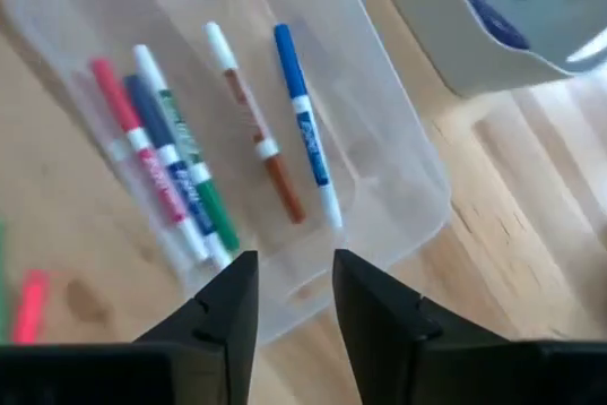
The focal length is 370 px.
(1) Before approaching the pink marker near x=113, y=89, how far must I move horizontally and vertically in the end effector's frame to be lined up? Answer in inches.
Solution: 3.9 in to the left, 1.6 in up
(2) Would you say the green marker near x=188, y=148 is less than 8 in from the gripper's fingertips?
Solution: yes
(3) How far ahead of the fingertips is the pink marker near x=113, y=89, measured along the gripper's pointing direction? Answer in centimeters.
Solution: 12.7 cm
